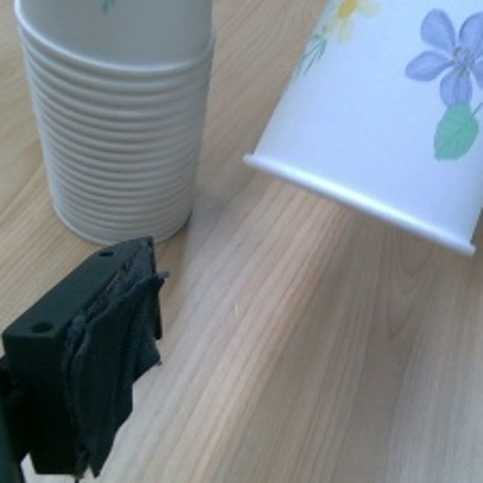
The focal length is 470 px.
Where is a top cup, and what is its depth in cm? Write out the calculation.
Location: (116, 33)
Opposite edges: (39, 34), (210, 34)
Apparent size = 210 - 39 = 171 px
True size ≈ 5.9 cm
Distance from the camera = focal length · true size / apparent size = 470 · 5.9 / 171 = 16.2 cm
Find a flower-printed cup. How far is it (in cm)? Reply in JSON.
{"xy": [390, 122], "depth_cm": 10.4}
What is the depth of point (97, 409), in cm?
7.3
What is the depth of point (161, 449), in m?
0.184
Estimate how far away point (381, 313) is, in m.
0.252
